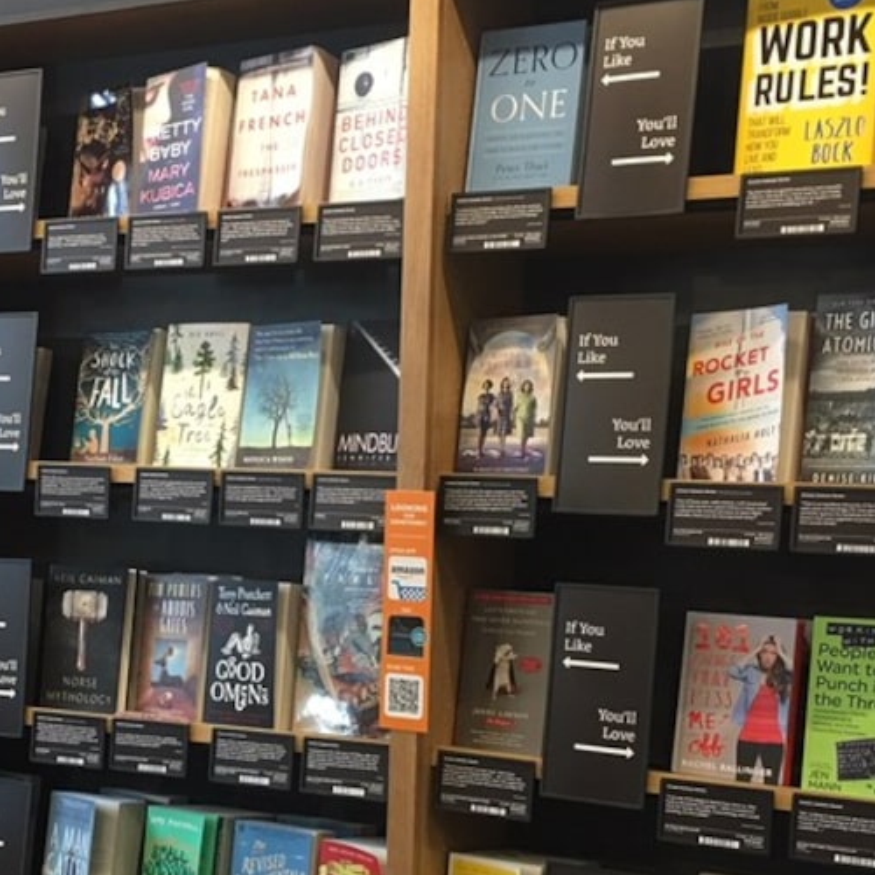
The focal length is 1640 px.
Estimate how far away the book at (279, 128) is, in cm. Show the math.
Edge pixels: (289, 51), (273, 209)
Physical size ≈ 26.9 cm
Apparent size = √((289 − 273)² + (209 − 51)²) = 159 px
Distance from the camera = focal length × physical size / apparent size = 1640 × 26.9 / 159 = 277.5 cm
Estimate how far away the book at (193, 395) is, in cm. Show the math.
Edge pixels: (208, 322), (191, 468)
Physical size ≈ 26.1 cm
Apparent size = √((208 − 191)² + (468 − 322)²) = 147 px
Distance from the camera = focal length × physical size / apparent size = 1640 × 26.1 / 147 = 291.2 cm
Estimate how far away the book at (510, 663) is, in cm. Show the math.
Edge pixels: (512, 592), (498, 753)
Physical size ≈ 26.0 cm
Apparent size = √((512 − 498)² + (753 − 592)²) = 162 px
Distance from the camera = focal length × physical size / apparent size = 1640 × 26.0 / 162 = 263.2 cm
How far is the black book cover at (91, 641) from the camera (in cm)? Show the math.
Edge pixels: (90, 571), (78, 712)
Physical size ≈ 26.0 cm
Apparent size = √((90 − 78)² + (712 − 571)²) = 142 px
Distance from the camera = focal length × physical size / apparent size = 1640 × 26.0 / 142 = 300.3 cm
